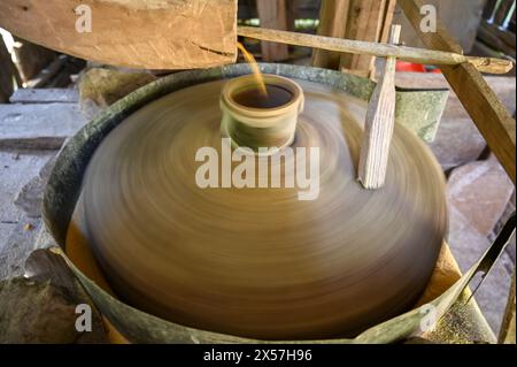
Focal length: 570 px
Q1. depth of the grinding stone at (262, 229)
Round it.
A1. Depth: 1.2 metres.

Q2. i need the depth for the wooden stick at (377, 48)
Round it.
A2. The depth is 1.2 metres.

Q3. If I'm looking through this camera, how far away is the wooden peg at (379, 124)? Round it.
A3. It's 1.3 metres away.

